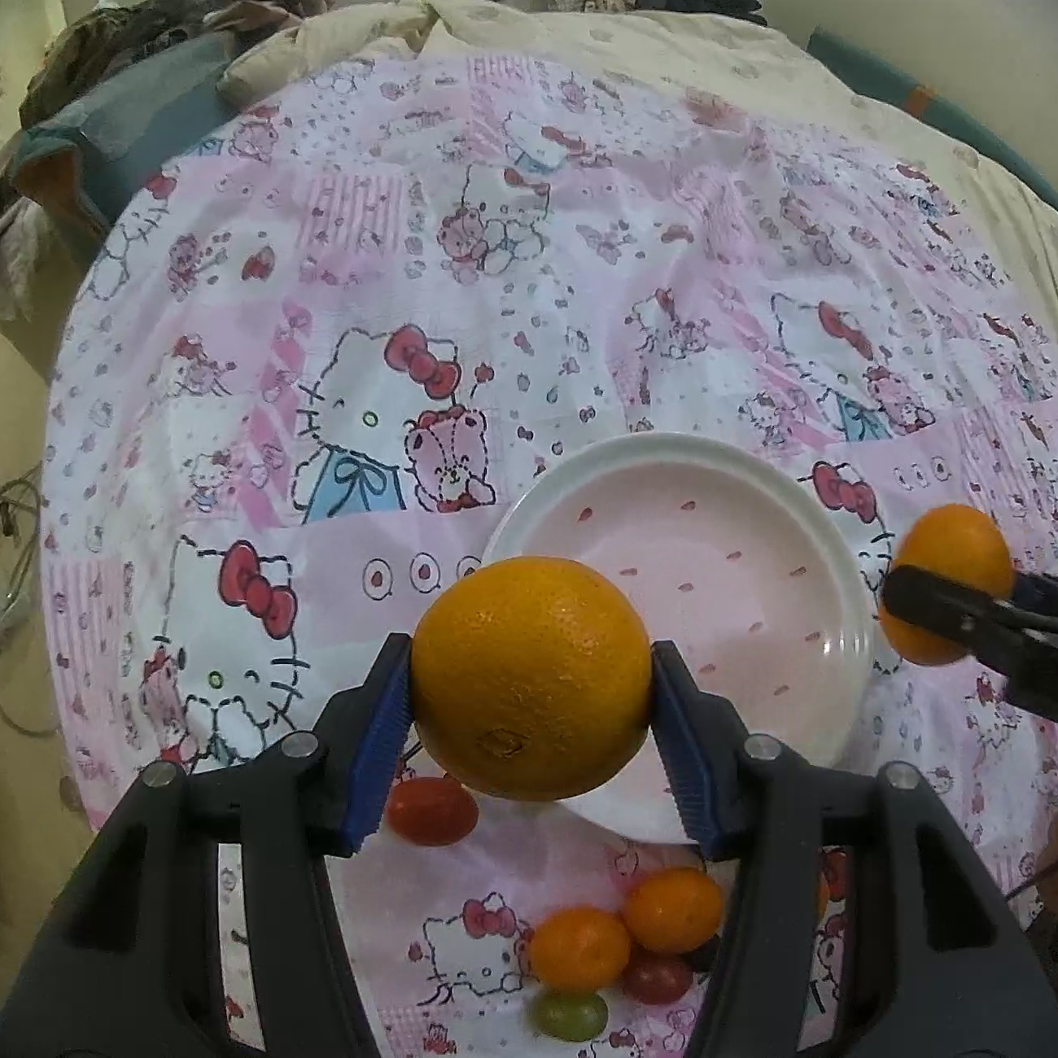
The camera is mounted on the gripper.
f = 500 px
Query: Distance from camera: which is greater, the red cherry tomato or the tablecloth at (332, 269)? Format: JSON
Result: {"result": "tablecloth"}
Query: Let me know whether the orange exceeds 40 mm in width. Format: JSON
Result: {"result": true}
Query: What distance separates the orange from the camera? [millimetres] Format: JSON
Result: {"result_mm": 96}
